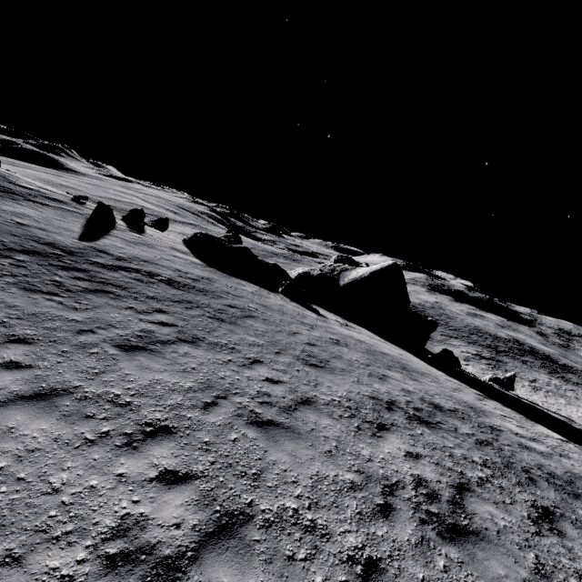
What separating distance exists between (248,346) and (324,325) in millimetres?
6937

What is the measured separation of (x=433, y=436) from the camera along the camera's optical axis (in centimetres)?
868

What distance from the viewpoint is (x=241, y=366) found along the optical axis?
28.8 feet

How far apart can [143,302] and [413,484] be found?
10010mm

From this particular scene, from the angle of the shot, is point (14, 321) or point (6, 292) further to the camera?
point (6, 292)

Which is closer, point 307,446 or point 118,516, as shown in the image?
point 118,516

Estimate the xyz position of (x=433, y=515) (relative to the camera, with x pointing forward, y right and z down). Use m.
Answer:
(5.73, 2.80, 4.41)

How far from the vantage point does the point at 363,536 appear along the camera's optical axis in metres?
4.80

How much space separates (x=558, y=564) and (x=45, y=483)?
907 cm

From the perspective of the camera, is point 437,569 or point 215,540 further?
point 437,569

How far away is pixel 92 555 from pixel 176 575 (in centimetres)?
102

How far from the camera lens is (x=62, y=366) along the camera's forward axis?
6285 mm

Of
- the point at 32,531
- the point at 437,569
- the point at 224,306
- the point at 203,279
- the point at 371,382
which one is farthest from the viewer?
the point at 203,279

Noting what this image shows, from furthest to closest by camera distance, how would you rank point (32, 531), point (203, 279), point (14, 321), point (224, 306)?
point (203, 279) → point (224, 306) → point (14, 321) → point (32, 531)

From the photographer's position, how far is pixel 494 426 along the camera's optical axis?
36.3 ft

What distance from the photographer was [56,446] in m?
4.57

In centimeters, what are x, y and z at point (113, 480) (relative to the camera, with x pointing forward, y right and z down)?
(435, -266, 283)

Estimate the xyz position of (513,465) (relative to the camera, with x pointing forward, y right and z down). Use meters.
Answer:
(8.69, 6.64, 5.20)

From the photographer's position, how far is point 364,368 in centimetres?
1188

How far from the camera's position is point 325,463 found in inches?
240

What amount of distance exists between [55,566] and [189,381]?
160 inches

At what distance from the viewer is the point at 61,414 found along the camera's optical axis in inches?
203

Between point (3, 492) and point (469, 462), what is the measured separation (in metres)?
9.86
